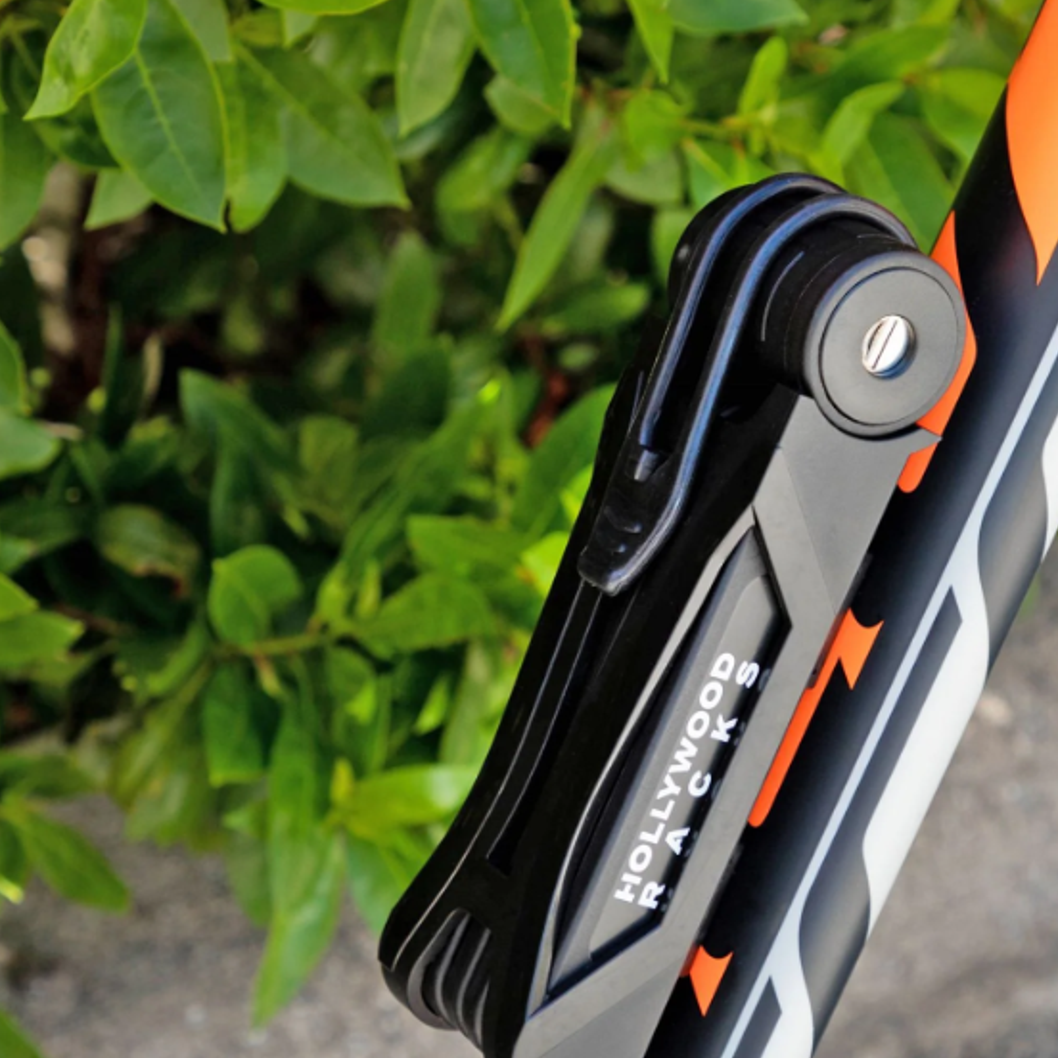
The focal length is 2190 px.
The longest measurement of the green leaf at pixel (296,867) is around 74 mm.
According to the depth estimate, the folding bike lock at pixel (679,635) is 395 mm from the camera.
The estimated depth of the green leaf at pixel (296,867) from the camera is 546 mm.
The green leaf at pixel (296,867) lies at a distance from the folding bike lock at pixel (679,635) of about 191 mm.
